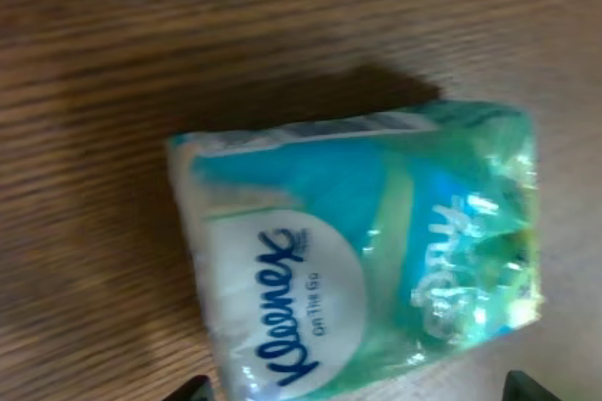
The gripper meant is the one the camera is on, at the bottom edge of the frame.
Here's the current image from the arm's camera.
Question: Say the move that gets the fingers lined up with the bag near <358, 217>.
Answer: right: 0.0 cm and up: 4.0 cm

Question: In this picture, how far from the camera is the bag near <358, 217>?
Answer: 7.8 cm

